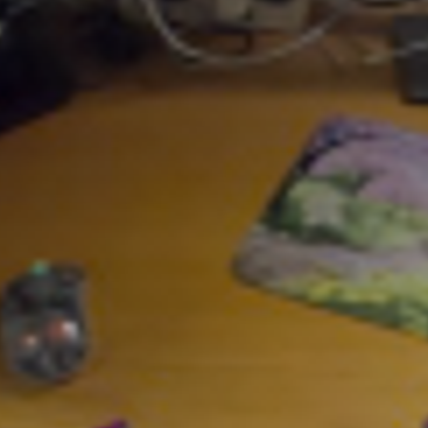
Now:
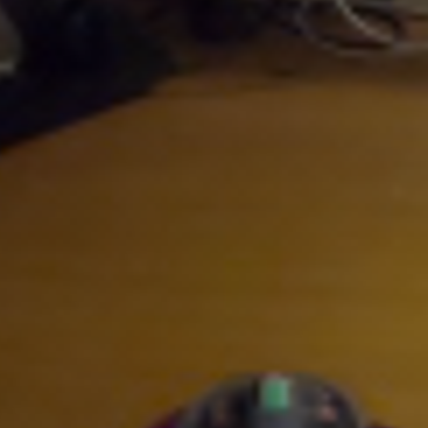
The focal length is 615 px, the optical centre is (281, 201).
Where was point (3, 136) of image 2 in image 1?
out of view
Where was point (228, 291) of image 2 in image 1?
[79, 224]
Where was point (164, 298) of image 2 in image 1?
[46, 229]
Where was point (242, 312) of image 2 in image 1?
[83, 235]
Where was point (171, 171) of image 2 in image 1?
[66, 157]
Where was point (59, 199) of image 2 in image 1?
[1, 177]
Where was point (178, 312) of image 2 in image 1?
[51, 235]
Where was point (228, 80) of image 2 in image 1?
[115, 93]
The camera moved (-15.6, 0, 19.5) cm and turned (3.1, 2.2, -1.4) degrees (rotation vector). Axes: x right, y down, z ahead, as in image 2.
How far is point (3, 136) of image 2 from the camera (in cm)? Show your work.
Match in image 1: out of view, so can't triangulate
Depth by eye ≈ 33.9 cm
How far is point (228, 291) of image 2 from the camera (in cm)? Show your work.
Match in image 1: (79, 224)
Lens distortion: too large to triangulate
Depth by eye ≈ 26.7 cm
